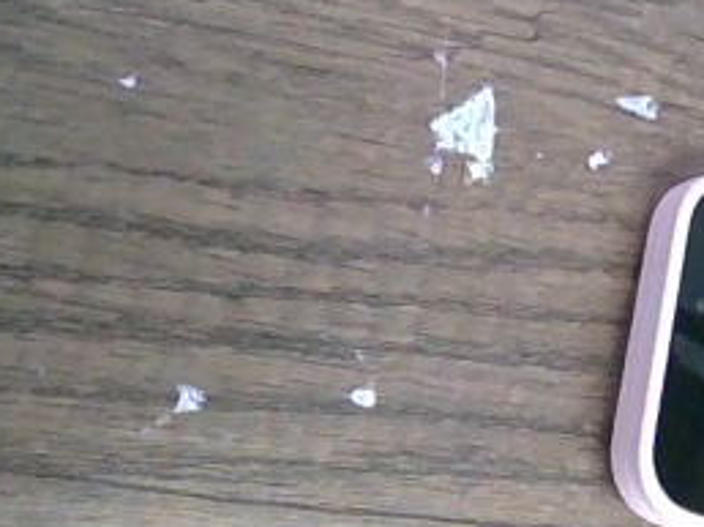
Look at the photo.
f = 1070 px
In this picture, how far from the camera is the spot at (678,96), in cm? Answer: 23.7cm
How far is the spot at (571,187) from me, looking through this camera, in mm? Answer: 224mm
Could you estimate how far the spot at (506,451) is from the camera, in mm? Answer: 209mm
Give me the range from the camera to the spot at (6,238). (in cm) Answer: 18.3cm
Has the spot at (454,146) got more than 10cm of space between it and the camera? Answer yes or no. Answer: Yes
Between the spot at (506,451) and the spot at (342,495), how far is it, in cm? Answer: 3.5cm
